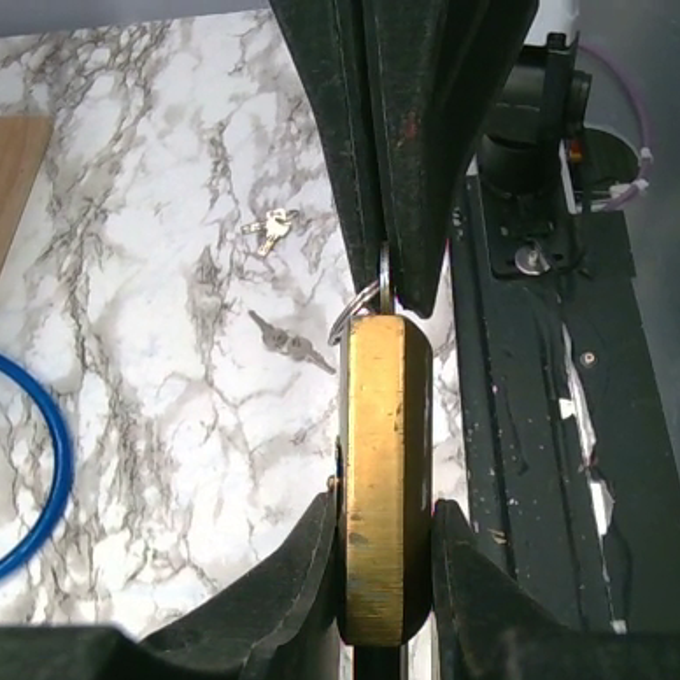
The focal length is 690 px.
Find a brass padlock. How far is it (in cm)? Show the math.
Pixel: (388, 354)
Edges: (386, 316), (386, 645)
Apparent size = 645 − 316 = 329 px
Actual size ≈ 5.1 cm
Distance = focal length × actual size / apparent size = 690 × 5.1 / 329 = 10.7 cm
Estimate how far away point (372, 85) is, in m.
0.118
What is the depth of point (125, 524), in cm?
50.3
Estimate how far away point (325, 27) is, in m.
0.113
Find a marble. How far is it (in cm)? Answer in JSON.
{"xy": [130, 288], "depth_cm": 58.3}
